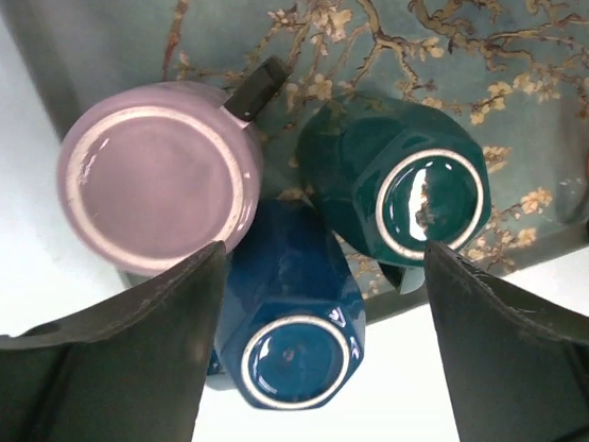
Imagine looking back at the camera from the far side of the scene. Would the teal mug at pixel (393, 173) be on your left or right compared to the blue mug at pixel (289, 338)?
left
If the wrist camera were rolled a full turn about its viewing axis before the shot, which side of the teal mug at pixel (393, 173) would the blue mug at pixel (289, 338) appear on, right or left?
left
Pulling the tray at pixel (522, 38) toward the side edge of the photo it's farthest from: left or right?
left
